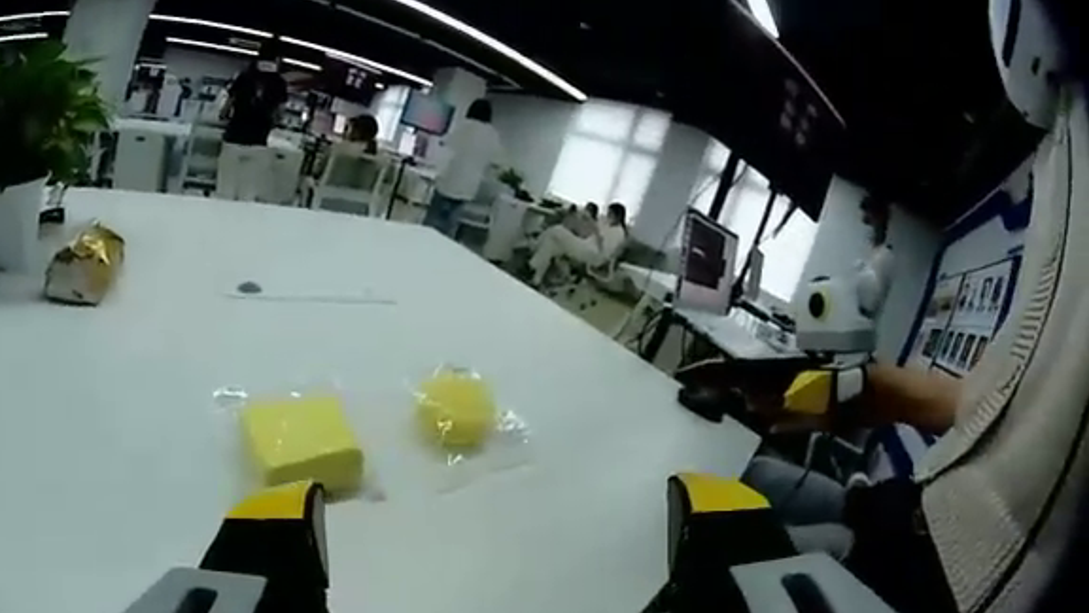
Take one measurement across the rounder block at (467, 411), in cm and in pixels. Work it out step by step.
Real size ~ 8.1 cm
Edges: (416, 411), (496, 411)
Size in the image = 496 - 416 = 80 px
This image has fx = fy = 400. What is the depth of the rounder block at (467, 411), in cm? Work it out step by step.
Distance from the camera = focal length * real size / size in the image = 400 * 8.1 / 80 = 40.5 cm
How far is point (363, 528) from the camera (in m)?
0.251
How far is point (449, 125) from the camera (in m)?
3.782
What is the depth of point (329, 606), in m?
0.179
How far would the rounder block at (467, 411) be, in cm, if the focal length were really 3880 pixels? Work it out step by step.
Distance from the camera = focal length * real size / size in the image = 3880 * 8.1 / 80 = 392.9 cm
